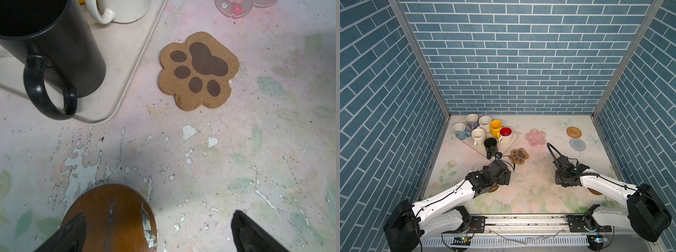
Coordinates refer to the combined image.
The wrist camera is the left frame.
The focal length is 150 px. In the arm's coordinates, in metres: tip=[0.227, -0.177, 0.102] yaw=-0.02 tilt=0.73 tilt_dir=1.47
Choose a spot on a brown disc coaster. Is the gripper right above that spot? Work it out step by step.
Brown disc coaster: at (112, 218)
Where the gripper would land: (154, 191)
Gap right in the picture ≈ -0.047 m
Gap up in the picture ≈ -0.025 m
Picture right, in the arm's axes = (cos(yaw), sin(yaw)) = (cos(-0.02), sin(-0.02)) = (1.000, -0.020)
Picture up, in the arm's axes = (-sin(yaw), cos(yaw)) = (0.020, 1.000)
Move = gap right · picture right + gap up · picture up = -0.047 · (1.000, -0.020) + (-0.025) · (0.020, 1.000) = (-0.048, -0.024) m
New position = tip + move = (0.227, -0.177) + (-0.048, -0.024) = (0.179, -0.201) m
Distance to move = √((-0.048)² + (-0.024)²) = 0.054 m
Lined up (within 0.02 m)? 0.054 ≥ 0.02, so no
